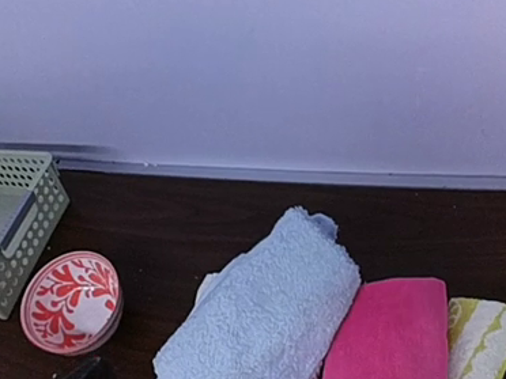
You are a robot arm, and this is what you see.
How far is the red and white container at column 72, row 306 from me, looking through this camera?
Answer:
16.7 inches
